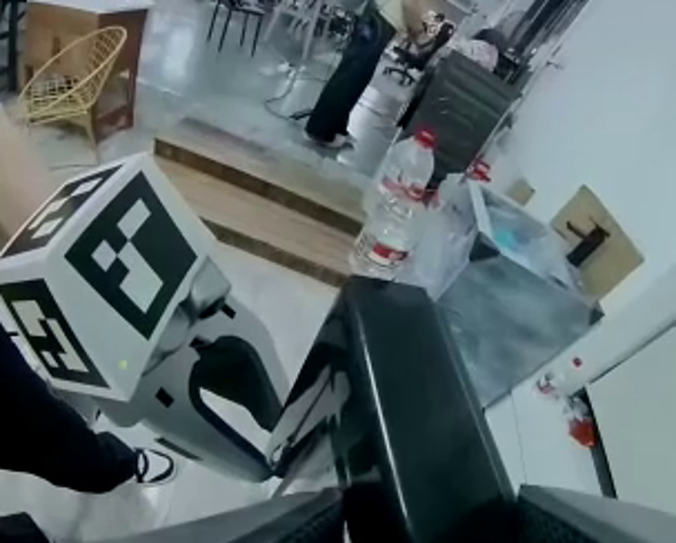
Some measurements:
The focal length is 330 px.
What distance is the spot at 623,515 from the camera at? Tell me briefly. From the lens, the spot at 623,515 is about 4.5 centimetres away.
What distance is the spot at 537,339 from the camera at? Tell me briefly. From the lens, the spot at 537,339 is about 96.8 centimetres away.
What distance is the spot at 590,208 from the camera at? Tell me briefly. From the lens, the spot at 590,208 is about 115.5 centimetres away.
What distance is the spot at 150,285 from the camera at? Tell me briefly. From the lens, the spot at 150,285 is about 15.5 centimetres away.
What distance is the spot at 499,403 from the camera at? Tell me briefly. From the lens, the spot at 499,403 is about 124.0 centimetres away.
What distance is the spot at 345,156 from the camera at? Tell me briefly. From the lens, the spot at 345,156 is about 223.4 centimetres away.
